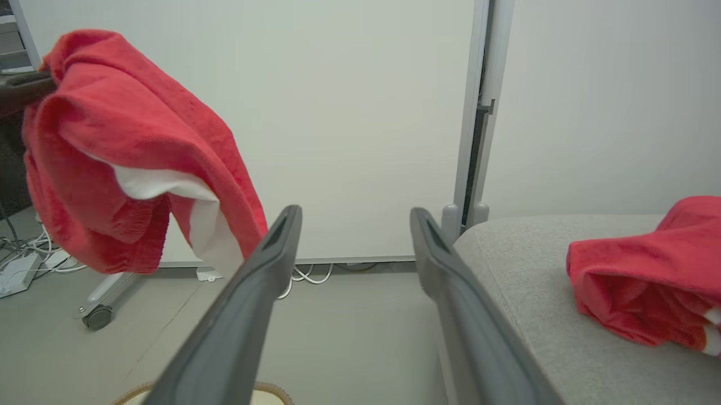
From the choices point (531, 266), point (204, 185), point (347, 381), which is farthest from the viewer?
point (347, 381)

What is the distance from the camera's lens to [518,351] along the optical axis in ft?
0.185

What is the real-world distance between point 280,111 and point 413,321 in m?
0.598

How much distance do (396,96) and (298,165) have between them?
0.280 m

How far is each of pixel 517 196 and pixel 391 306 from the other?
439mm

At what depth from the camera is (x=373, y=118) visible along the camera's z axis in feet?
2.048

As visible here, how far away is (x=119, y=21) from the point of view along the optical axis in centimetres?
54.4

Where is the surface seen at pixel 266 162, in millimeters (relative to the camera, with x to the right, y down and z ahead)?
(-227, -92, 673)

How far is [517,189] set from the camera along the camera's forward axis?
0.697 m

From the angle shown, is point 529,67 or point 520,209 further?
point 520,209

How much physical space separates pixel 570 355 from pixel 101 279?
1.223 meters

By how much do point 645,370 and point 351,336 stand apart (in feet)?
1.817

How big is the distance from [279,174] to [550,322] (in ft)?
1.982

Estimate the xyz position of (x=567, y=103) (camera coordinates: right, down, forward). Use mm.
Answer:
(467, -218, 601)

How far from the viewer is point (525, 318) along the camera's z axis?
0.904ft

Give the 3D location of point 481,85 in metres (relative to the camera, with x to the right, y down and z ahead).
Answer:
(0.270, -0.255, 0.603)

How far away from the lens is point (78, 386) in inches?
21.70

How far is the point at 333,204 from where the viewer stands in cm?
72.1

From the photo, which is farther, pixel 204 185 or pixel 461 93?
pixel 461 93

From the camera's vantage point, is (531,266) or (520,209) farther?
(520,209)

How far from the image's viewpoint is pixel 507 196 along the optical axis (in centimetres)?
70.6

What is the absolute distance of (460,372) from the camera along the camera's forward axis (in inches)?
2.41

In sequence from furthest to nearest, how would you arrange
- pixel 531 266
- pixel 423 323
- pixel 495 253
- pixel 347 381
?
pixel 423 323, pixel 347 381, pixel 495 253, pixel 531 266
